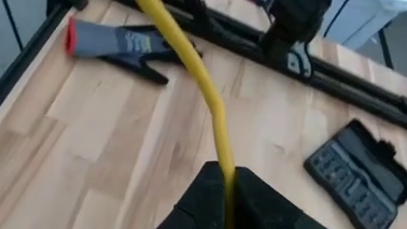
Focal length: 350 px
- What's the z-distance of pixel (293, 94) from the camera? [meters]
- About 0.66 m
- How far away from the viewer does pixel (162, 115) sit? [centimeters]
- About 52 cm
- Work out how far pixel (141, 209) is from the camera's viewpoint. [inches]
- About 17 in
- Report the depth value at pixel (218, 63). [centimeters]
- About 63 cm
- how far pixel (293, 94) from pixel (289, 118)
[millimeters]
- About 65 mm
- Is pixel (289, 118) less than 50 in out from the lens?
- Yes
